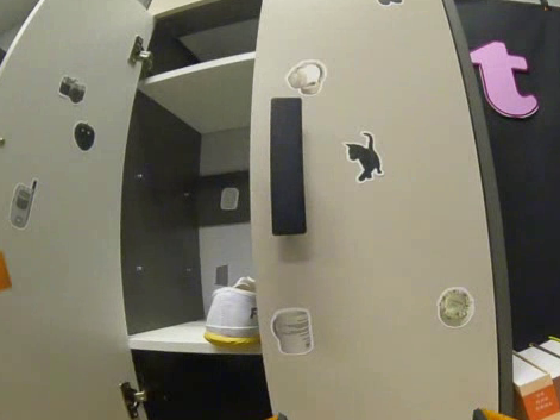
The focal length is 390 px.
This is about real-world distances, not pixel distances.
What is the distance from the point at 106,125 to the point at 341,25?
1.222 ft

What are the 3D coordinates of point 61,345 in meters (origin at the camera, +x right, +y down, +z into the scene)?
(-0.277, 0.170, 0.376)

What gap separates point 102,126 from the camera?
509 millimetres

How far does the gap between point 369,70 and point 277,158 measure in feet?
0.65

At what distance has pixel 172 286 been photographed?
0.69 metres

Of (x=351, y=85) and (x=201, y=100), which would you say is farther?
(x=201, y=100)

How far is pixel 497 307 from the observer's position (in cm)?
35.8

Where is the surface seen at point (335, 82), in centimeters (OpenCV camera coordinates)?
(6.2, -18.1, 44.8)

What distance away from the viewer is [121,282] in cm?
52.7

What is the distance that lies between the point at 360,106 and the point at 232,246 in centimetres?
47.8

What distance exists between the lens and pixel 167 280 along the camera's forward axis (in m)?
0.67

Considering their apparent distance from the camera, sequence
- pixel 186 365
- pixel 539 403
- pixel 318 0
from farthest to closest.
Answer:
pixel 186 365
pixel 318 0
pixel 539 403

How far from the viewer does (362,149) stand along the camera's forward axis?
1.379ft

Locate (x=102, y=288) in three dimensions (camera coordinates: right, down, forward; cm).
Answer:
(-25.5, 11.5, 48.2)

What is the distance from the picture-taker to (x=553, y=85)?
81.2cm

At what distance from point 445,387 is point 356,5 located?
1.951ft

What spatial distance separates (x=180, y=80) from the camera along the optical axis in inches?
23.81

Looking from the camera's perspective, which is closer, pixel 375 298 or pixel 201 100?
pixel 375 298

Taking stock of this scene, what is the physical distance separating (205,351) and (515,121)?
918 millimetres

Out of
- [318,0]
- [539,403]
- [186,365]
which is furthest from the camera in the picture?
[186,365]

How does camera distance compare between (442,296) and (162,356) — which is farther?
(162,356)

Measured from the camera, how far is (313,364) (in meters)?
0.38

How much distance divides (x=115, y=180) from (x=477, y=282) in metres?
0.52
